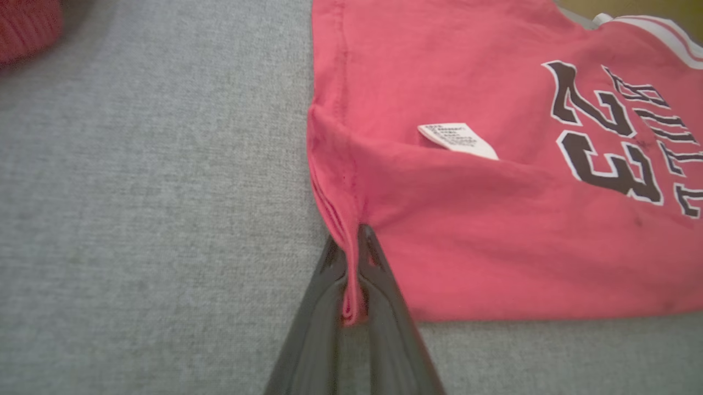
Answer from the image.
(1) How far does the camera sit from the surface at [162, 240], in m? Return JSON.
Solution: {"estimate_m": 0.085}
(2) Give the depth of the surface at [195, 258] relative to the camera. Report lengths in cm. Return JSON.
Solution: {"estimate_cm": 8.6}
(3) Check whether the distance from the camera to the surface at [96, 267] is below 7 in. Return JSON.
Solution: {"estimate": true}
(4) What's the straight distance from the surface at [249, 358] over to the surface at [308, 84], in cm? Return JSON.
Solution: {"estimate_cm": 11.3}
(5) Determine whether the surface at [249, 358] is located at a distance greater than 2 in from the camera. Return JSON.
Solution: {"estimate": true}
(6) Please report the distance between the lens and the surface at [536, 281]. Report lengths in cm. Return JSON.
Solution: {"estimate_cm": 11.0}
